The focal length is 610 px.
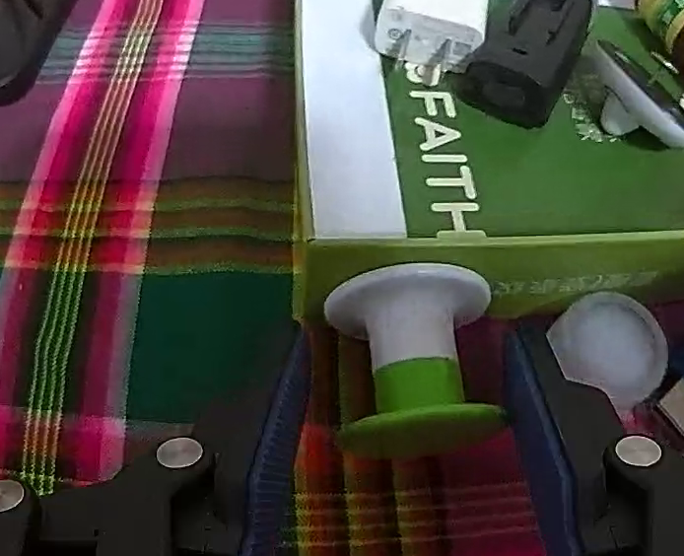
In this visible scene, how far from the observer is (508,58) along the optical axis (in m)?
0.156

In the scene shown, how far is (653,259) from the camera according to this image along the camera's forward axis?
4.70 inches

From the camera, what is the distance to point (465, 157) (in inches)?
6.39

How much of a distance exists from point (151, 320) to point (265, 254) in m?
0.032

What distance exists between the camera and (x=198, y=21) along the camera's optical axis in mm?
187

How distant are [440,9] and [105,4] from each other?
0.119 m

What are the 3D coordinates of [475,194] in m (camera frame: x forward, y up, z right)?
(0.156, 0.022, 0.035)

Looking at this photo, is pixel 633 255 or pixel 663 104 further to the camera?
pixel 663 104

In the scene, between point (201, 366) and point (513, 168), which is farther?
point (513, 168)

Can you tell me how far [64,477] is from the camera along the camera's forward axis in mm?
117

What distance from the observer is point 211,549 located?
0.072 meters

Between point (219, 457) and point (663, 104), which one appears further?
point (663, 104)

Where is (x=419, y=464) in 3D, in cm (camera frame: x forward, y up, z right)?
(12.4, -4.0, 1.6)

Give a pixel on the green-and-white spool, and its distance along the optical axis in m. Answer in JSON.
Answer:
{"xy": [410, 353], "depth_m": 0.109}

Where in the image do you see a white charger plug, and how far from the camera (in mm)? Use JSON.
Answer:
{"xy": [433, 3], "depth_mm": 166}

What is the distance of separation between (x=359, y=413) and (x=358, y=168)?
65 mm

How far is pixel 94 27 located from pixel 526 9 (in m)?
0.145

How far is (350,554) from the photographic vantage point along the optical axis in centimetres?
11.4

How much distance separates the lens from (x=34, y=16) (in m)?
0.173
